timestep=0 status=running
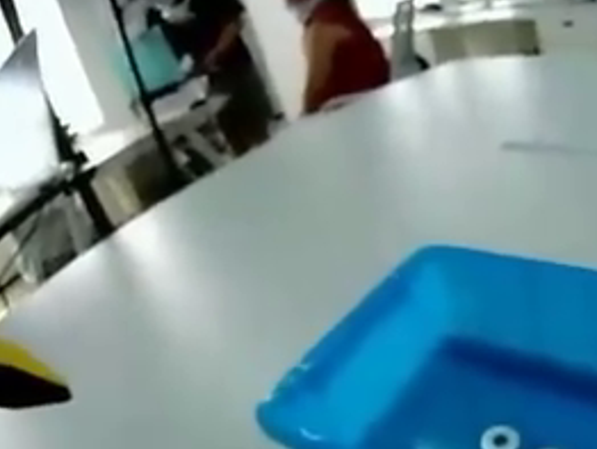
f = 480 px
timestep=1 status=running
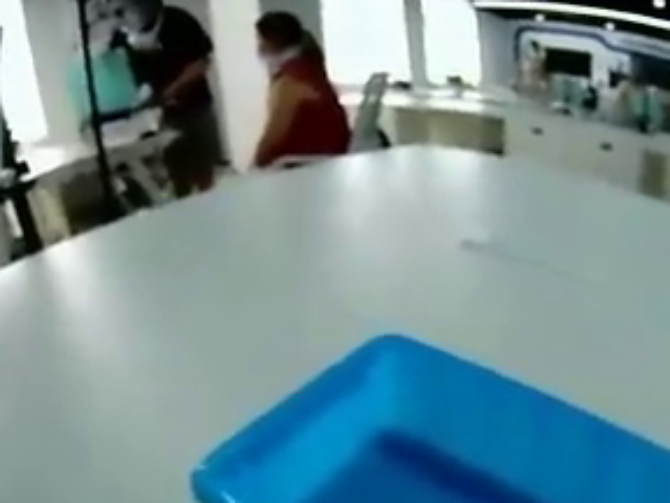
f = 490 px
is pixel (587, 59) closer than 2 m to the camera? Nope
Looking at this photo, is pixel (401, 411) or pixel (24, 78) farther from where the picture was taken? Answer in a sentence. Pixel (24, 78) sits farther back.
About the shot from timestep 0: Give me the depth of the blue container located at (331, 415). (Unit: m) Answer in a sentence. It's roughly 0.185 m from the lens.
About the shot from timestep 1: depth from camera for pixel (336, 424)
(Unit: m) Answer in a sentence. It's 0.200 m away.
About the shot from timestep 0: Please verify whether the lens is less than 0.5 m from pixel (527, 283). Yep
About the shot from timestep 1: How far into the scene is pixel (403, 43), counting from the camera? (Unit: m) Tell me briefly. Roughly 5.634 m.
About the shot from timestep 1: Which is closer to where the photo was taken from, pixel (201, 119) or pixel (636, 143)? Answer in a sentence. The nearer one is pixel (636, 143).
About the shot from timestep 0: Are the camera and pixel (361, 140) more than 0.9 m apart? Nope
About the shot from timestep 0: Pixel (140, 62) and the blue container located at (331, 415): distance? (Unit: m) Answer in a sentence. It's about 1.916 m.
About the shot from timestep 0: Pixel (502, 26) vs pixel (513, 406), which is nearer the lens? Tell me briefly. Should be pixel (513, 406).
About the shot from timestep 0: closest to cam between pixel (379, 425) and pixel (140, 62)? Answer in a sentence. Pixel (379, 425) is nearer the lens.
